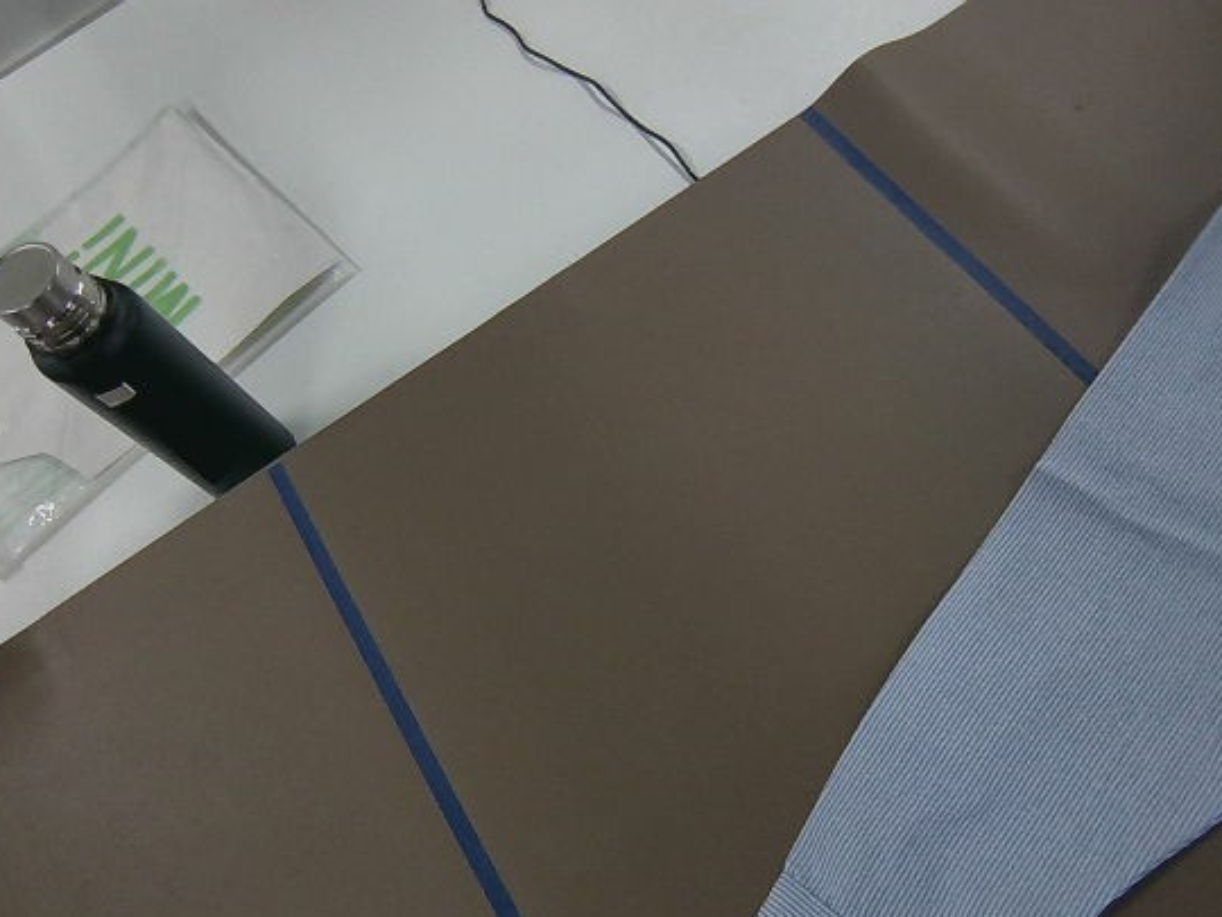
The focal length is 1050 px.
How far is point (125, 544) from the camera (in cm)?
75.0
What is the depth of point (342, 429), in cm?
64.1
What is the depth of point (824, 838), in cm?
49.2
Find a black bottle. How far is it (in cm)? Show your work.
Position in the image: (98, 340)
Edge pixels: (99, 413), (166, 324)
Size in pixels = √((166 - 99)² + (413 - 324)²) = 111 px
True size ≈ 6.4 cm
Distance = focal length · true size / size in pixels = 1050 · 6.4 / 111 = 60.5 cm
